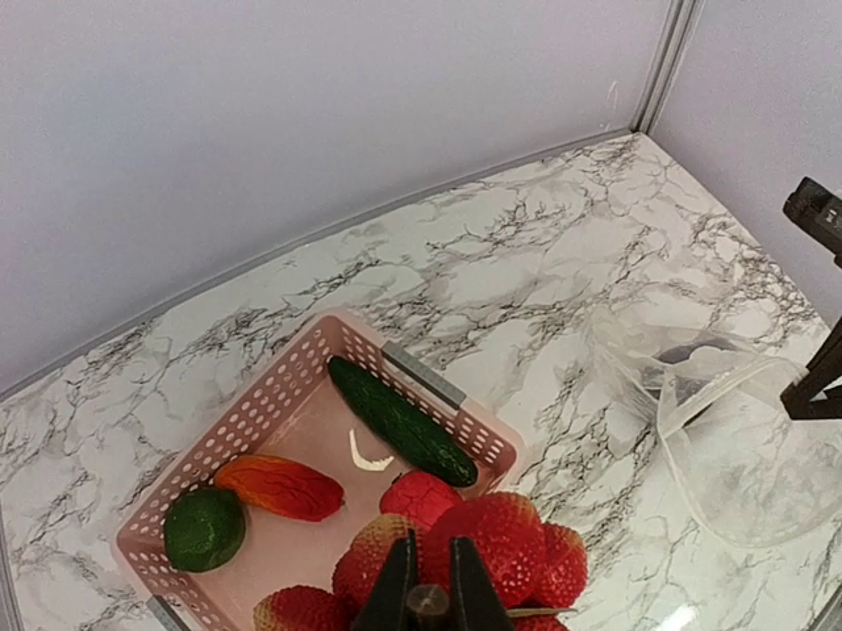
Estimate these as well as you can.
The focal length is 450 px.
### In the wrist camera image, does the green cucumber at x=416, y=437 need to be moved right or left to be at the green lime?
left

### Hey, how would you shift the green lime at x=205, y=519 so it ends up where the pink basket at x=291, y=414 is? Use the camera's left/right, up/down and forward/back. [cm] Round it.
5 to the right, then 7 up, then 10 forward

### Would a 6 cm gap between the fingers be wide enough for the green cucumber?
Yes.

